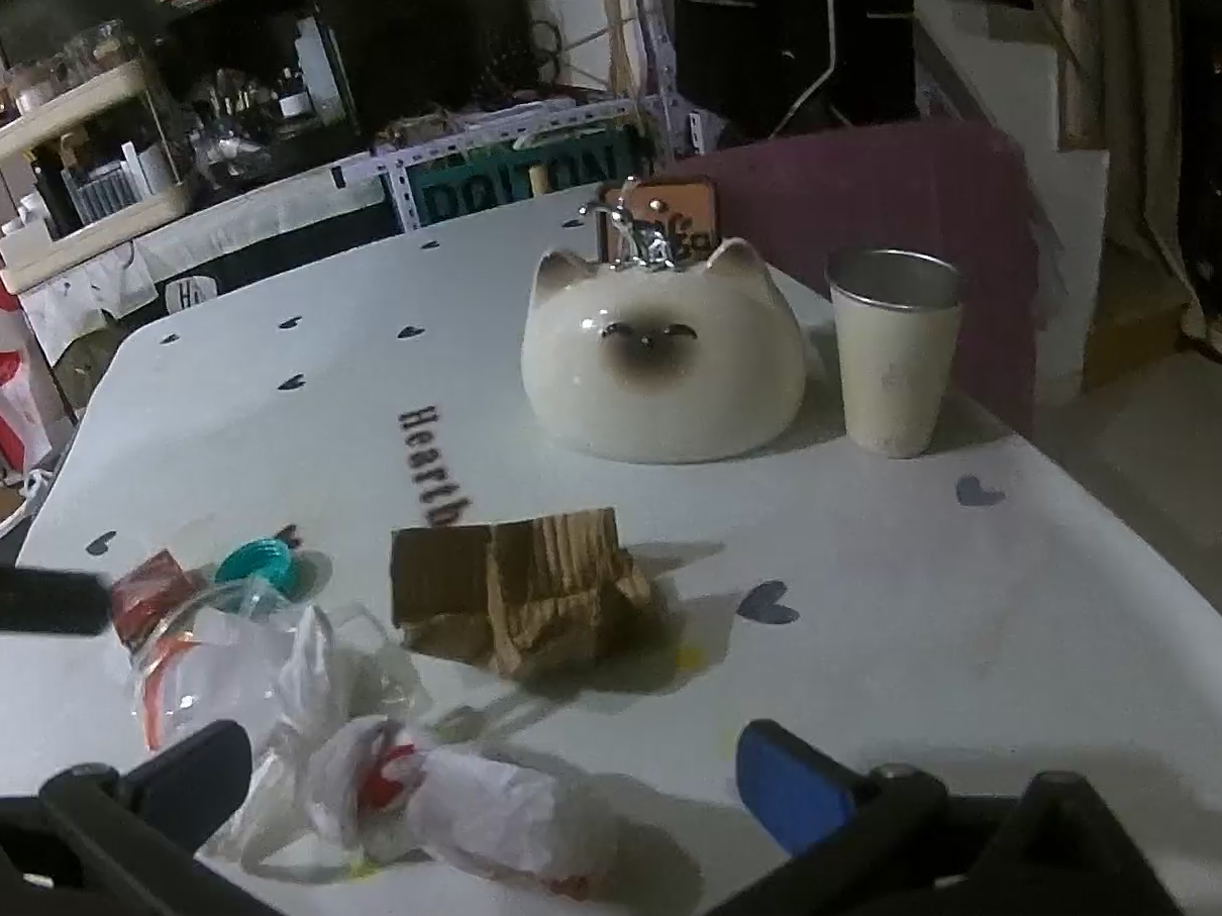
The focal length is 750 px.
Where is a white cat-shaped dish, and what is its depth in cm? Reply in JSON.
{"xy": [654, 367], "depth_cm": 39.2}
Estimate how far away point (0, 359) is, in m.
1.079
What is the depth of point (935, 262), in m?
0.351
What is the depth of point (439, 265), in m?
0.786
